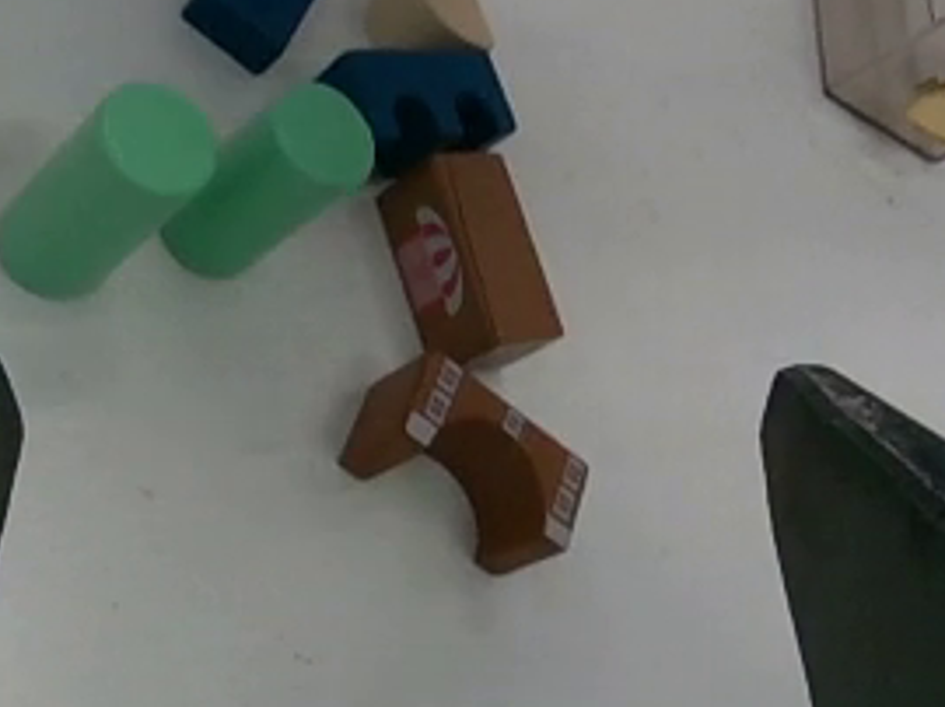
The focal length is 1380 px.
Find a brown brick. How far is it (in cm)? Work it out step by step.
Position in the image: (470, 253)
Edges: (432, 157), (501, 363)
Apparent size = √((501 - 432)² + (363 - 157)²) = 217 px
Physical size ≈ 6.3 cm
Depth = focal length × physical size / apparent size = 1380 × 6.3 / 217 = 40.1 cm
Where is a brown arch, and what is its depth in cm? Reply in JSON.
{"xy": [460, 456], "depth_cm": 38.4}
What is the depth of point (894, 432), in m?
0.117
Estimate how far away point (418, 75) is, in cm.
40.8
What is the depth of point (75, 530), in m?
0.317
